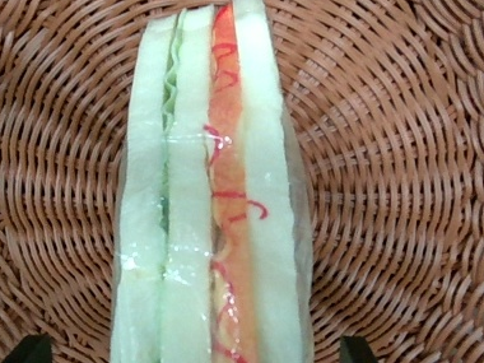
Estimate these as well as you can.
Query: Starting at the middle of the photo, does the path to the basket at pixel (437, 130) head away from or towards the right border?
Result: Towards
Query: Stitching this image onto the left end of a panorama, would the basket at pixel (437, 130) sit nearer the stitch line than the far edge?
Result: Yes
